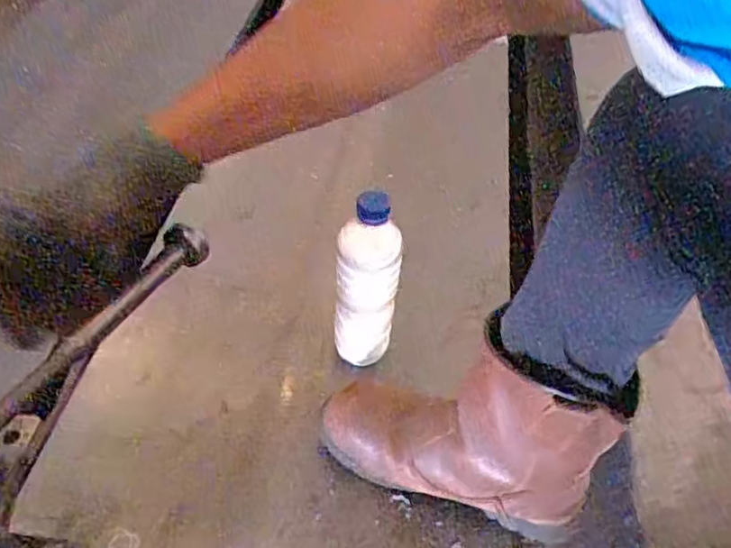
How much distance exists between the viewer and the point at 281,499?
24.38 inches

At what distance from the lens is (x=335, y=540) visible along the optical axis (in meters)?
0.605

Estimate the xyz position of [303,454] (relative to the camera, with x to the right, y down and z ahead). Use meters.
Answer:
(-0.062, 0.181, 0.640)

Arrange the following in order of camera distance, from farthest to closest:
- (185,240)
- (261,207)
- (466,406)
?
1. (261,207)
2. (466,406)
3. (185,240)

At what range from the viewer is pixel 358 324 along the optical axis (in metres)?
0.673

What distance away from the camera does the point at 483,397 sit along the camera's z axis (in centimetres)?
52.5

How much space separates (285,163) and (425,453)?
286 mm

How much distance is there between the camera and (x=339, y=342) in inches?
27.06

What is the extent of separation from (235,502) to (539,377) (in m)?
0.324

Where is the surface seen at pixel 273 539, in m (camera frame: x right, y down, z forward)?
(-0.086, 0.249, 0.600)

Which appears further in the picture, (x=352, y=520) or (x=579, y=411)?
(x=352, y=520)

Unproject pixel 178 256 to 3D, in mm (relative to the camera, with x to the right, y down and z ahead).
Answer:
(-123, -12, 423)

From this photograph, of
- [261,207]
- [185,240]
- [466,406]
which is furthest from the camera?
[261,207]

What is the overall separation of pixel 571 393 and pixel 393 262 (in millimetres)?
225

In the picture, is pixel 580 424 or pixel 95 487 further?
pixel 95 487

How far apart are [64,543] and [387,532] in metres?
0.286

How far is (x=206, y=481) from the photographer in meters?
0.616

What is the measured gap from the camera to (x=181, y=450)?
0.623m

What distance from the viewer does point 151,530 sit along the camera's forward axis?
1.915 ft

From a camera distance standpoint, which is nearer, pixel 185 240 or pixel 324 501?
pixel 185 240

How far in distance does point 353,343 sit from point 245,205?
19.5 cm

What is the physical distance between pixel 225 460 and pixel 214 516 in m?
0.052

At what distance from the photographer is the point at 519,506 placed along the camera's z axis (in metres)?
0.575
